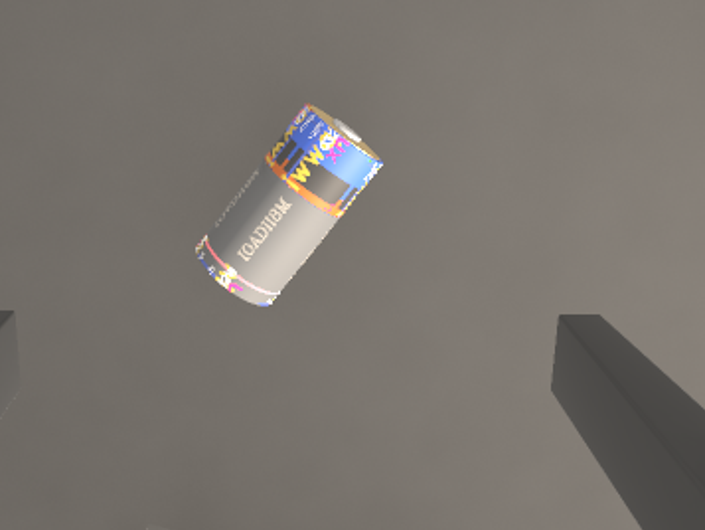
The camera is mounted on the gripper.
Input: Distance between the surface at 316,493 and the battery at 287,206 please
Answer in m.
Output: 0.105 meters
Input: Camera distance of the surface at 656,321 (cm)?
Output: 22.7 centimeters
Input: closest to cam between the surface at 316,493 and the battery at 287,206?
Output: The battery at 287,206
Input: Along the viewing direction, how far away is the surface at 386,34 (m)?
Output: 0.192 meters
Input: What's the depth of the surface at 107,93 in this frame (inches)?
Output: 7.5 inches
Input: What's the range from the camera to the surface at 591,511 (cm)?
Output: 24.9 centimeters
